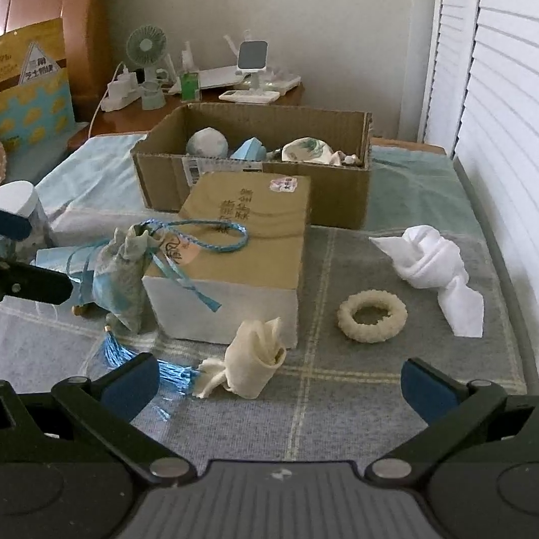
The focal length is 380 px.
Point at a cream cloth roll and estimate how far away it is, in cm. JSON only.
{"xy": [252, 361], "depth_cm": 19.9}
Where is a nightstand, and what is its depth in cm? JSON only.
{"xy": [204, 92], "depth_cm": 85.9}
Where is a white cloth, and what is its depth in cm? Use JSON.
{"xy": [434, 265], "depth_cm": 24.7}
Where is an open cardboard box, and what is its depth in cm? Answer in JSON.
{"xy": [337, 193], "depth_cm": 31.6}
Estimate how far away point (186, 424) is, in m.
0.21
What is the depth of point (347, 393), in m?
0.22
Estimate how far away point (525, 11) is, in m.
0.24
